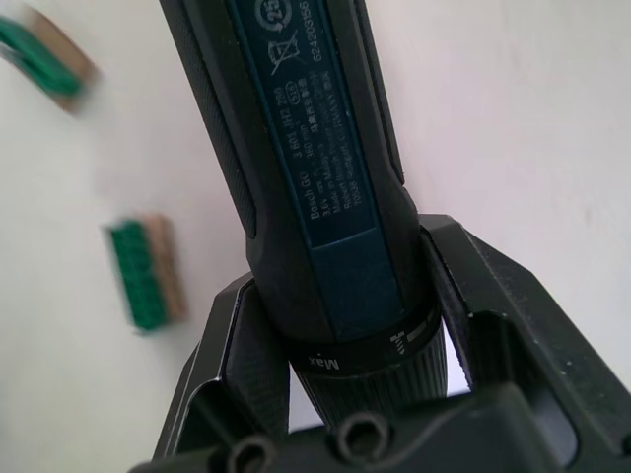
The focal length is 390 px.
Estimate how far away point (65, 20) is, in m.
0.151
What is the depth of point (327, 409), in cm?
8.3
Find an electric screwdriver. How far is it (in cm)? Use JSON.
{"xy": [286, 79], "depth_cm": 5.9}
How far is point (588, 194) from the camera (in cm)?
11.8
